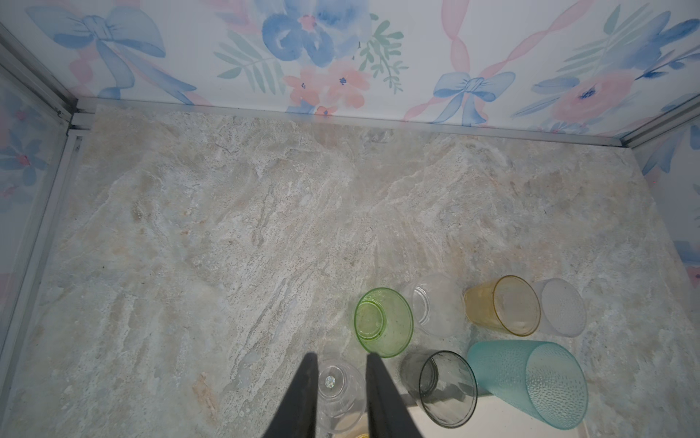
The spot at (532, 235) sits 45.8 cm from the camera.
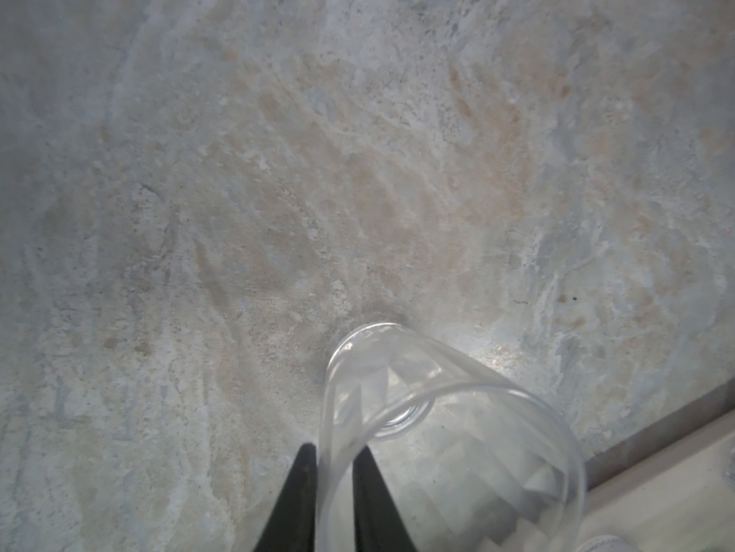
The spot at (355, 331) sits 14.8 cm from the camera.
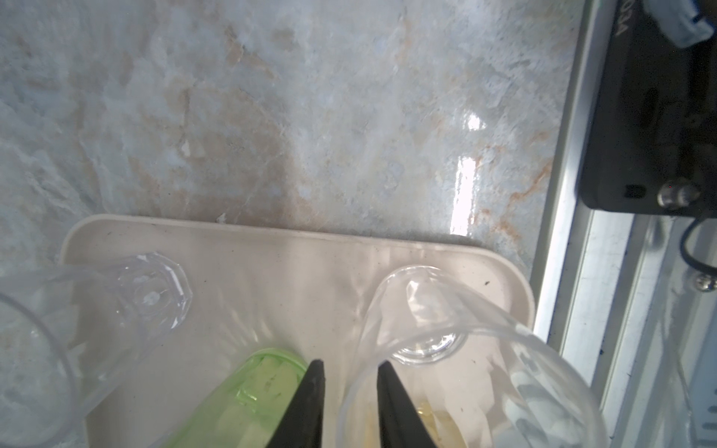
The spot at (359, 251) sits 14.2 cm from the camera.
